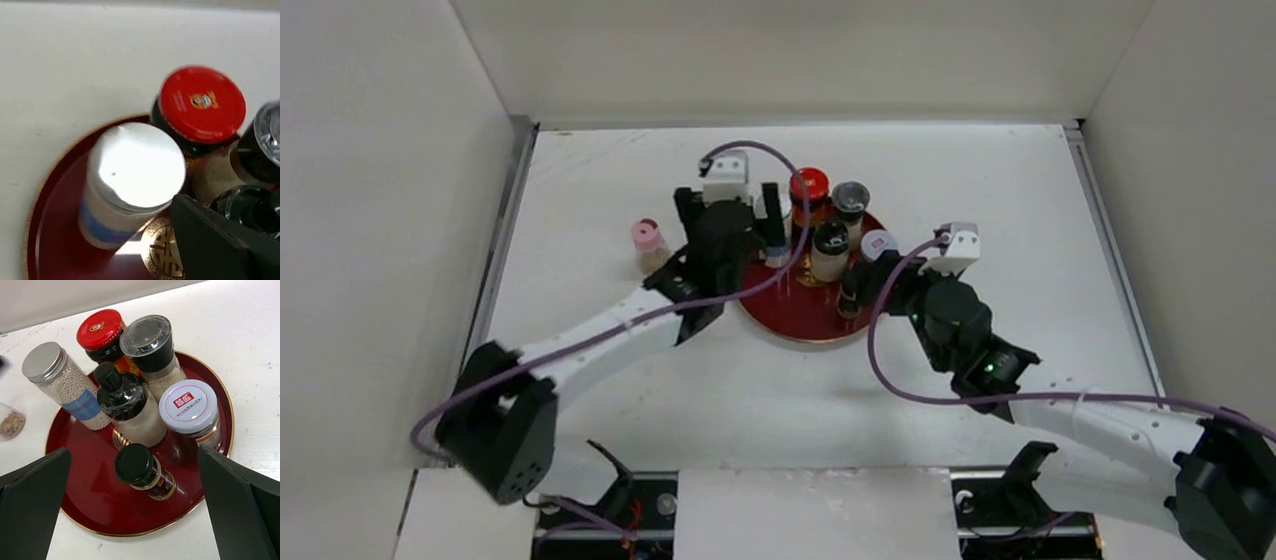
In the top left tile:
The z-distance from the camera to the silver-capped bottle @ (x=132, y=166) is 197 mm.
The estimated depth of the surface at (x=80, y=90) from the camera is 399 mm.
The depth at the surface at (x=83, y=165) is 349 mm.
The surface at (x=92, y=153) is at a depth of 198 mm.
